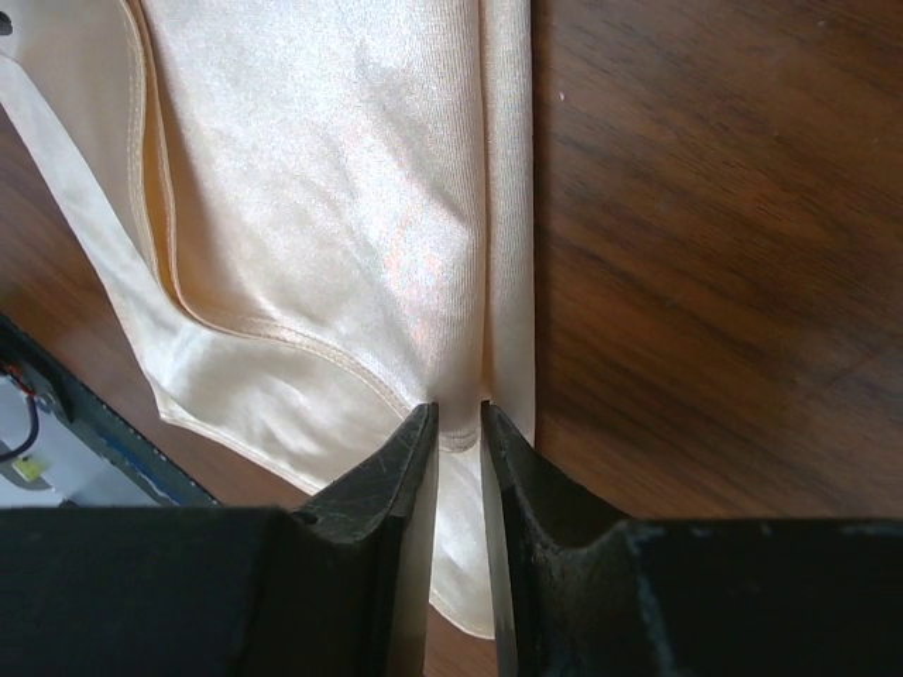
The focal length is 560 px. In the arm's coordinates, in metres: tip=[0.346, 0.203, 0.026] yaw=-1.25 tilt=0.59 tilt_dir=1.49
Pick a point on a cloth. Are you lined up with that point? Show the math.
Cloth: at (289, 182)
Spot straight below the gripper: (470, 399)
Error right in the image ≈ -0.062 m
Error up in the image ≈ 0.048 m
Image right, in the arm's axes = (cos(yaw), sin(yaw)) = (cos(-1.25), sin(-1.25)) = (0.315, -0.949)
Image up, in the arm's axes = (-sin(yaw), cos(yaw)) = (0.949, 0.315)
Move = error right × image right + error up × image up = -0.062 × (0.315, -0.949) + 0.048 × (0.949, 0.315) = (0.026, 0.074) m
Goal = tip + move = (0.346, 0.203) + (0.026, 0.074) = (0.372, 0.277) m
Distance to move = √(0.026² + 0.074²) = 0.078 m
Lined up (within 0.02 m)? 0.078 ≥ 0.02, so no
